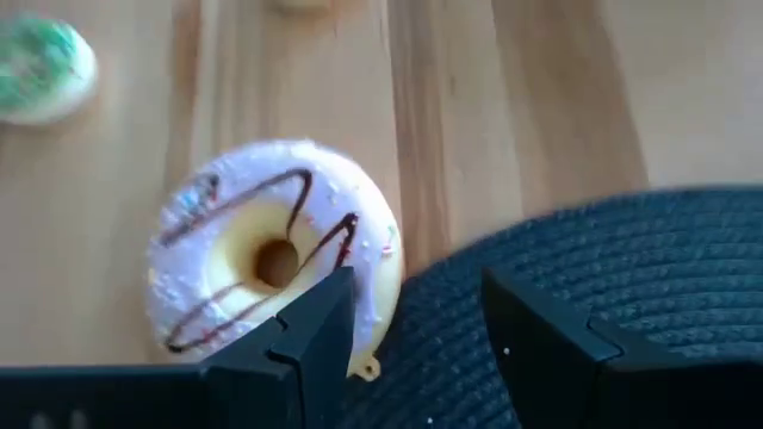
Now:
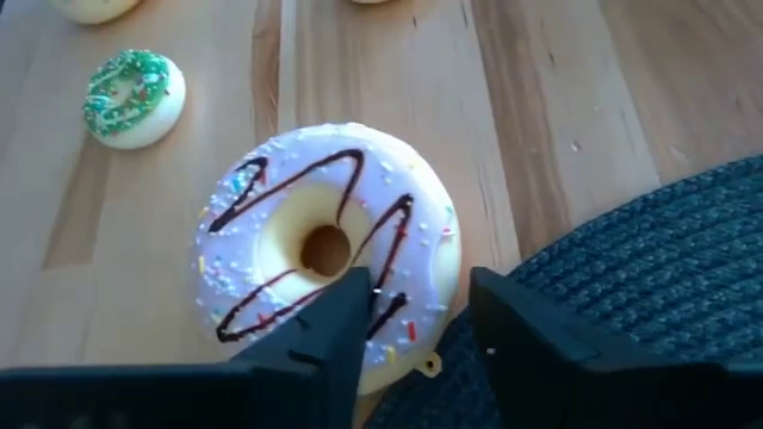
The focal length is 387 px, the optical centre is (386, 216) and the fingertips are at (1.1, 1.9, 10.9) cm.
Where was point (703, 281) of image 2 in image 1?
[567, 294]
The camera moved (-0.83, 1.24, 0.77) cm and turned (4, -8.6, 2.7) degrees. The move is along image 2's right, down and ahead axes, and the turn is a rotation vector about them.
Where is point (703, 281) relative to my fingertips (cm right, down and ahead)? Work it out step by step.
Same point in image 1: (567, 294)
Lens distortion: small
Without the rotation = (567, 294) rotated by (-4, 8.6, -2.7) degrees = (652, 320)
Disparity in x = 652 - 703 = -51 px
Pixels from centre = 652 - 386 = 266 px
Depth = (focal length · move right - pixels from centre · move ahead) / disparity = (387 · (-0.83) - 266 · 0.77) / (-51) = (-321.21 - 204.82) / (-51) = -526.03 / (-51) = 10.3 cm
Right of the camera = (x - centre x) · depth / focal length = (703 - 386) · 10.3 / 387 = 8.4 cm
Down from the camera = (y - centre y) · depth / focal length = (281 - 216) · 10.3 / 387 = 1.7 cm
From the fingertips = (right, down, depth) - fingertips = (8.4, 1.7, 10.3) - (1.1, 1.9, 10.9) = (7.3, -0.2, -0.6) cm
Between the fingers? no
